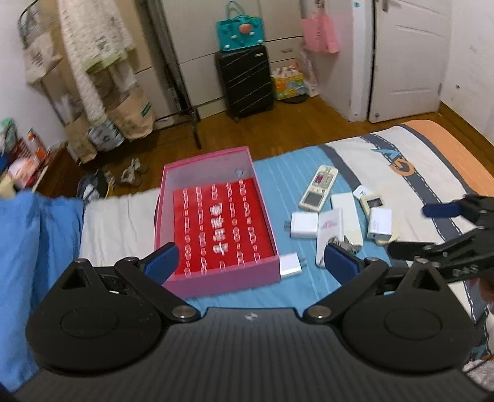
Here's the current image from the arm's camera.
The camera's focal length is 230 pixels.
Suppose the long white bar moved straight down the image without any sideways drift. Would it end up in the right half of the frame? Yes.
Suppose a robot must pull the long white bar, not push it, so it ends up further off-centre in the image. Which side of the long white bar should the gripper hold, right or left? Right.
